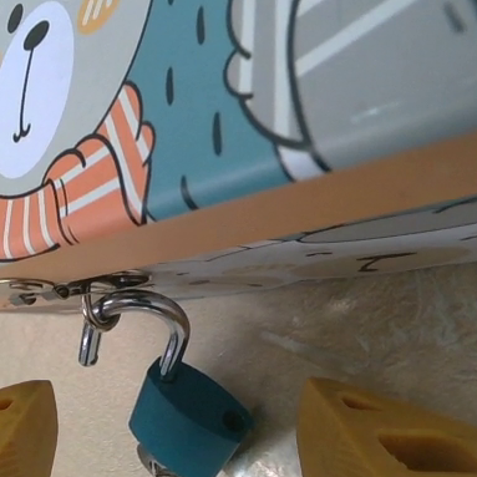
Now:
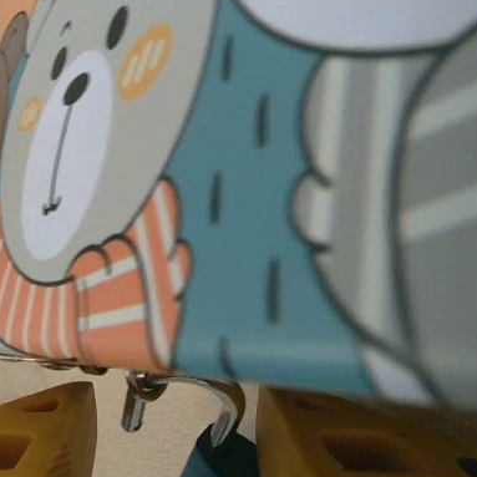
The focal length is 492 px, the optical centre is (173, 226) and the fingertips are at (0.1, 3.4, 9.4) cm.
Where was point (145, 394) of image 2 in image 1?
[101, 325]
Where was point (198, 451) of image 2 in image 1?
[149, 379]
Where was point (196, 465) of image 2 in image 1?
[147, 394]
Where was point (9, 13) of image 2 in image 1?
out of view
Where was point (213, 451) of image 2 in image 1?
[163, 378]
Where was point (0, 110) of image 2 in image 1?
out of view
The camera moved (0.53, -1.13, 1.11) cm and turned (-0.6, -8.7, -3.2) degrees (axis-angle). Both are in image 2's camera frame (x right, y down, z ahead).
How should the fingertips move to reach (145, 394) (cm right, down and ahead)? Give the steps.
In image 1: (101, 325)
Lens distortion: small
With the camera's turn undone = (101, 325) rotated by (0.6, 8.7, 3.2) degrees = (171, 317)
Shift in y = 317 - 394 = -77 px
Pixels from centre = 317 - 226 = 91 px
Depth = (focal length * move down - pixels from centre * move ahead) / shift = (492 * (-1.13) - 91 * 1.11) / (-77) = (-555.96 - 101.01) / (-77) = -656.97 / (-77) = 8.5 cm
Right of the camera = (x - centre x) * depth / focal length = (145 - 173) * 8.5 / 492 = -0.5 cm
Down from the camera = (y - centre y) * depth / focal length = (394 - 226) * 8.5 / 492 = 2.9 cm
From the fingertips = (right, down, depth) - fingertips = (-0.5, 2.9, 8.5) - (0.1, 3.4, 9.4) = (-0.6, -0.5, -0.9) cm
Between the fingers? yes
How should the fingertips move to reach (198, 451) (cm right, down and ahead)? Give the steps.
In image 1: (149, 379)
Lens distortion: small
With the camera's turn undone = (149, 379) rotated by (0.6, 8.7, 3.2) degrees = (215, 374)
Shift in y = 374 - 451 = -77 px
Pixels from centre = 374 - 226 = 148 px
Depth = (focal length * move down - pixels from centre * move ahead) / shift = (492 * (-1.13) - 148 * 1.11) / (-77) = (-555.96 - 164.28) / (-77) = -720.24 / (-77) = 9.4 cm
Right of the camera = (x - centre x) * depth / focal length = (198 - 173) * 9.4 / 492 = 0.5 cm
Down from the camera = (y - centre y) * depth / focal length = (451 - 226) * 9.4 / 492 = 4.3 cm
From the fingertips = (right, down, depth) - fingertips = (0.5, 4.3, 9.4) - (0.1, 3.4, 9.4) = (0.4, 0.9, 0.0) cm
Between the fingers? yes
